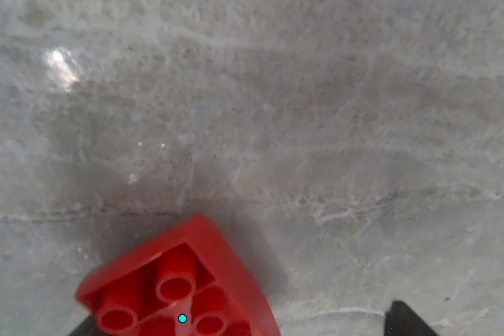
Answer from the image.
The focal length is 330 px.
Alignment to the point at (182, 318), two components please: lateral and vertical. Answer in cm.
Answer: Left by 1.8 centimetres / up by 0.8 centimetres.
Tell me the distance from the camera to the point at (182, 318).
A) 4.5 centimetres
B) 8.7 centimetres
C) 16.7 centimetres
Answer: B
